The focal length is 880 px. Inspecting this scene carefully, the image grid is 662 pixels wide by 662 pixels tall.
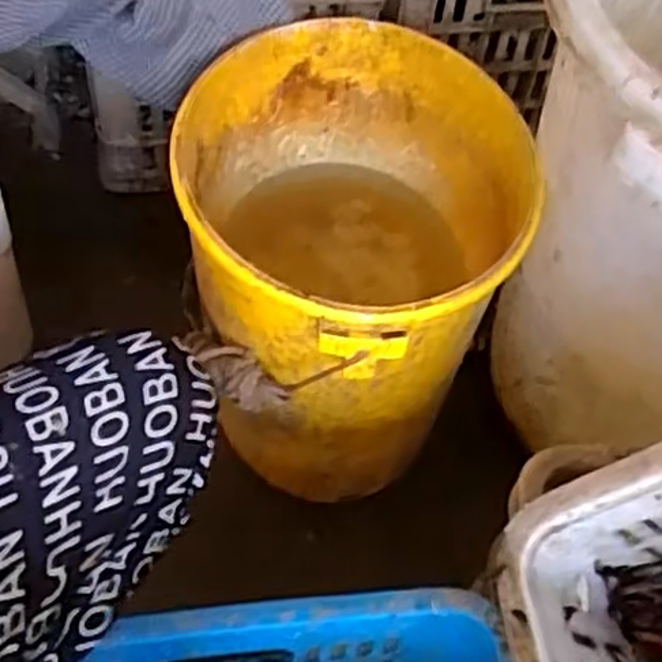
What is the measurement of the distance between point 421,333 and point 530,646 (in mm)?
244

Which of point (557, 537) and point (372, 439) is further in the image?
point (372, 439)

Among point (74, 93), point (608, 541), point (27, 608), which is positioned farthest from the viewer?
point (74, 93)

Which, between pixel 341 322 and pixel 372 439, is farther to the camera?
pixel 372 439

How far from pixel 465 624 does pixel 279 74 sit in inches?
20.21

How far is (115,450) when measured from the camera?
1.618 ft

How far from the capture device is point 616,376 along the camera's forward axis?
711 millimetres

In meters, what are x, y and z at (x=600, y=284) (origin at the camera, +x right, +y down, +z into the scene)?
(0.208, -0.037, 0.681)

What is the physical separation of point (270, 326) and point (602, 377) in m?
0.28

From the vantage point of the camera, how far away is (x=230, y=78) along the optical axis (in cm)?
79.5

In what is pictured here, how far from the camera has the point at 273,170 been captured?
91.0 cm

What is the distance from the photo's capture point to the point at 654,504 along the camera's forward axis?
476mm

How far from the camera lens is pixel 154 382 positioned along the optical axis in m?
0.52

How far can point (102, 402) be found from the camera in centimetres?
50.0

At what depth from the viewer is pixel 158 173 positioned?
1.08 meters

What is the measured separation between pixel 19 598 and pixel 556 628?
27.9 cm

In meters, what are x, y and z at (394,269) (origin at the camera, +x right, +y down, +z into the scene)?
(0.067, -0.066, 0.928)

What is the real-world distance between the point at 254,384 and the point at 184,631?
8.60 inches

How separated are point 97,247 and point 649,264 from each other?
83.6cm

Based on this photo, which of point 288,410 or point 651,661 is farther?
point 288,410

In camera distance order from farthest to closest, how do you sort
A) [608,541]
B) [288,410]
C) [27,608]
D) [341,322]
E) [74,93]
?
[74,93] > [288,410] > [341,322] > [608,541] > [27,608]

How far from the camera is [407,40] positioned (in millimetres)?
788

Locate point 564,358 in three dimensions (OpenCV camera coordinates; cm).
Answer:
(20.1, 2.3, 76.4)
